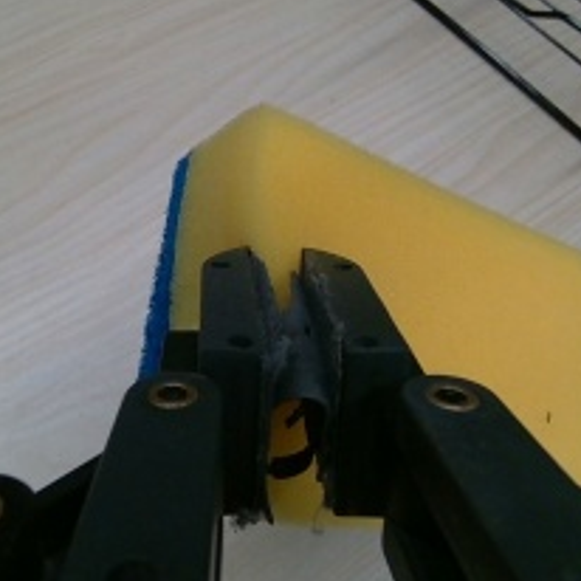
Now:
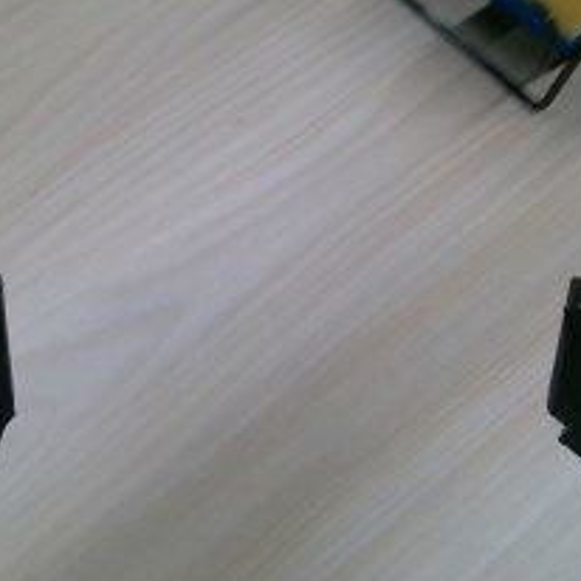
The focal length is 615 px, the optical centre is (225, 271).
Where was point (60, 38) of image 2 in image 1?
[190, 71]
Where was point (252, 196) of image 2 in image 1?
hidden
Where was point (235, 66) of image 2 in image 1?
[351, 111]
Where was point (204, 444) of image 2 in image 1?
hidden
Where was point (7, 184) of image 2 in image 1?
[146, 196]
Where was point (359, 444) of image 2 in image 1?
hidden
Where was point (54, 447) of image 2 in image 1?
hidden
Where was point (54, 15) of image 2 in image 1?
[184, 51]
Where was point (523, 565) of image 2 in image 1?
out of view
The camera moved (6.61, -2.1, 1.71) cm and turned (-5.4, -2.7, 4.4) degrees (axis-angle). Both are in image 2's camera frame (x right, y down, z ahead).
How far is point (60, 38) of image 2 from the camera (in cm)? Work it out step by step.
Match in image 1: (190, 71)
Lens distortion: small
Corrected for the turn = (190, 71) rotated by (5.4, 2.7, -4.4) degrees = (200, 8)
Shift in x = 200 - 60 = 140 px
Pixels from centre = 200 - 225 = -25 px
Depth = (focal length * move right - pixels from centre * move ahead) / shift = (615 * 6.61 - (-25) * 1.71) / 140 = (4065.15 - (-42.75)) / 140 = 4107.9 / 140 = 29.3 cm
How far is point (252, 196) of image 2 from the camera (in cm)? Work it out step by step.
Match in image 1: hidden, so can't triangulate
Estimated depth ≈ 25.3 cm
